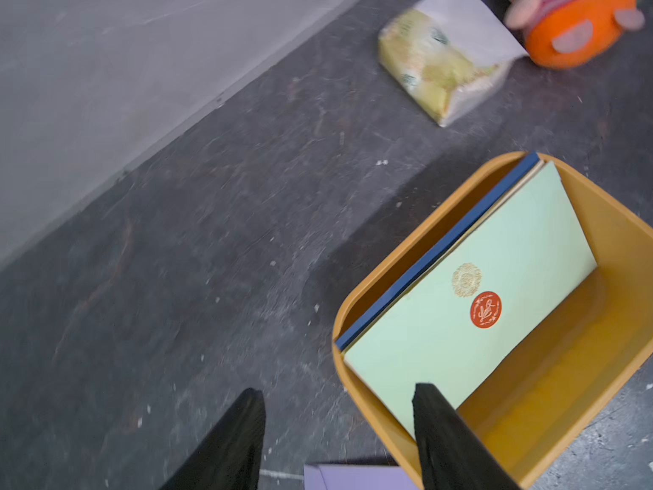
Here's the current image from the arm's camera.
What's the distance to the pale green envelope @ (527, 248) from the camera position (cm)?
about 24 cm
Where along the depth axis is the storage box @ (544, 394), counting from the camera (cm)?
about 22 cm
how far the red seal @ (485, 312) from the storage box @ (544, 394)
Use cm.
about 7 cm
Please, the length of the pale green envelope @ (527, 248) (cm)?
about 22 cm
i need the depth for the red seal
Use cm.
about 24 cm
